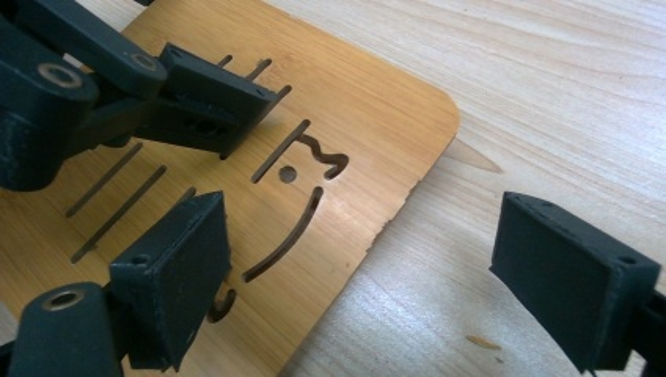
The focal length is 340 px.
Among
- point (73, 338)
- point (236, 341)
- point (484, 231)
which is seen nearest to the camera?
point (73, 338)

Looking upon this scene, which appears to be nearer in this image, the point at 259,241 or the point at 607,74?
the point at 259,241

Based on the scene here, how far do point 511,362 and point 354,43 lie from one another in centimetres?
13.6

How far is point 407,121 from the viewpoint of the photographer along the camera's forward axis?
0.323 feet

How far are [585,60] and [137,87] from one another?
0.566 ft

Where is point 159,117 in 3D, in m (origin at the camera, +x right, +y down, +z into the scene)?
(-0.041, -0.017, 0.081)

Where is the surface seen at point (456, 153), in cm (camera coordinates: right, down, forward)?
(4.7, -1.3, 12.9)

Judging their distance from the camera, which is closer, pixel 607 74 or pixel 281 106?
pixel 281 106

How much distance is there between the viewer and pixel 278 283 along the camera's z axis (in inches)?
4.04

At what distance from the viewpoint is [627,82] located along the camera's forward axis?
5.57 inches

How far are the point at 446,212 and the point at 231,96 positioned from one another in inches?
3.15

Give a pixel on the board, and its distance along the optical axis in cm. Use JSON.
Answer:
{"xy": [354, 109], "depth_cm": 10.2}

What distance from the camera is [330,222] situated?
94 mm

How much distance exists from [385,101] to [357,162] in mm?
21

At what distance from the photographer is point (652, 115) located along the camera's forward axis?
134mm

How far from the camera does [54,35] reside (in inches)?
2.43

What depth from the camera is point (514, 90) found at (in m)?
0.141

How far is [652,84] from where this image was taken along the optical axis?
0.141 m
